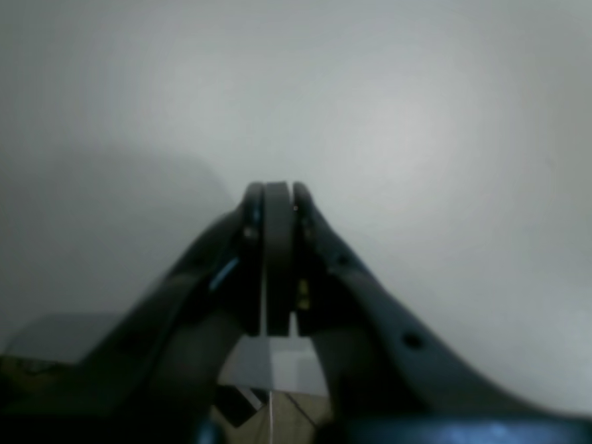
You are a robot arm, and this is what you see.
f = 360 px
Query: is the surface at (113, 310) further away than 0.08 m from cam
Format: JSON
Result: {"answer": true}
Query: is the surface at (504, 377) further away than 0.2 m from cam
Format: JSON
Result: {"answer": false}
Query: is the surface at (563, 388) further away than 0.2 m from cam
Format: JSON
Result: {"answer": false}
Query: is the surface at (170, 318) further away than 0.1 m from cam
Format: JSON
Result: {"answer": false}
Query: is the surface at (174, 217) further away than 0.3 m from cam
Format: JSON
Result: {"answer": false}
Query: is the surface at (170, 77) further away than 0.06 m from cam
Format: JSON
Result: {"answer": true}
